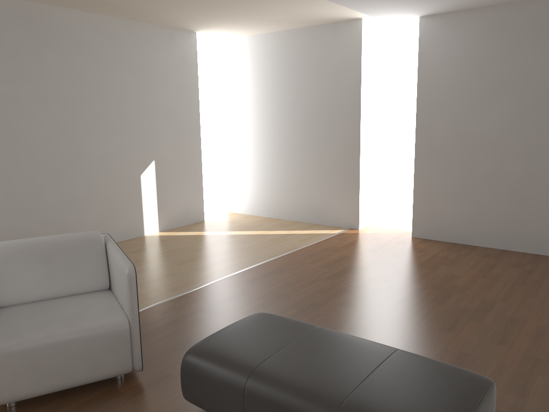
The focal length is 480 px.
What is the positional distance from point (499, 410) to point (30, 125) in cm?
466

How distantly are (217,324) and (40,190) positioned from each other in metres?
2.74

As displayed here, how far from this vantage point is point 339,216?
6.28m

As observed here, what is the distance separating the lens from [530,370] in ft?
8.75

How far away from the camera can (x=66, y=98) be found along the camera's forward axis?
5.03 m

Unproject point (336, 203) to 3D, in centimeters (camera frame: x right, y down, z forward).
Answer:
(82, -4, 627)

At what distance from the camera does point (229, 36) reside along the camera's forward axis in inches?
265

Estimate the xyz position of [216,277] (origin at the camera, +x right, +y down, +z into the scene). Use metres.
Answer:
(-0.53, 0.65, 4.35)

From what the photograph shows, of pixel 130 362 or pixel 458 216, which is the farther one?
pixel 458 216

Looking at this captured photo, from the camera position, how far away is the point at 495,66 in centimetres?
489

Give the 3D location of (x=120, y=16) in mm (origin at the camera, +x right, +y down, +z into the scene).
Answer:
(-1737, -2143, 5377)

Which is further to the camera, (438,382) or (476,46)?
(476,46)

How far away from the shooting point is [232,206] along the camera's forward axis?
7.42 m

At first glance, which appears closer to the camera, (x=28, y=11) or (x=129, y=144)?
(x=28, y=11)

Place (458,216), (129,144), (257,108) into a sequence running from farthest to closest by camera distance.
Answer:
(257,108) > (129,144) > (458,216)

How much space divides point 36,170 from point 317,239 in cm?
314

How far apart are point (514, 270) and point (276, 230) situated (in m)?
2.84

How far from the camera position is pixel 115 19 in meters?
5.40

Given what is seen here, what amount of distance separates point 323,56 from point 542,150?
2794 millimetres

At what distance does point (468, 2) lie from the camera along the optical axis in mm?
4676

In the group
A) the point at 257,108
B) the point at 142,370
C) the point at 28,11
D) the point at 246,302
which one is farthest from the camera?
the point at 257,108

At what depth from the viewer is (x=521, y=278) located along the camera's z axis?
418cm

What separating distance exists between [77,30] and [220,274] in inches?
119
